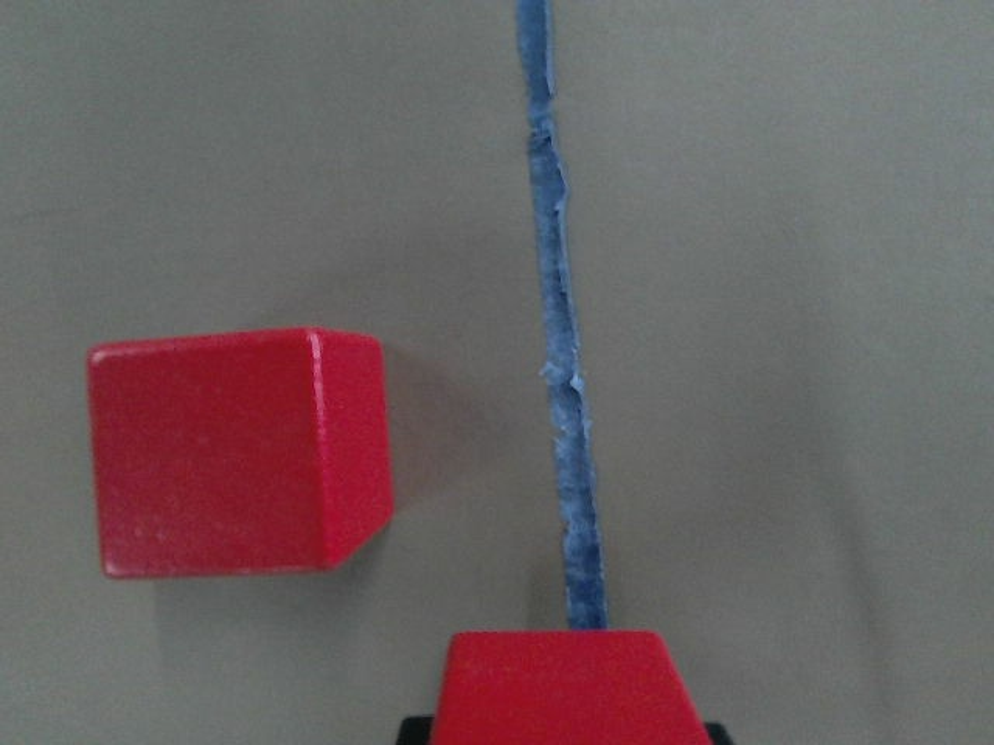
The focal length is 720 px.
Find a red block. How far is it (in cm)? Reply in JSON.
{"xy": [243, 453], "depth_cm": 14.1}
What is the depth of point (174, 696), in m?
0.20
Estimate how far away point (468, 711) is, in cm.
12.4
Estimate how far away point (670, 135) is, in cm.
18.2
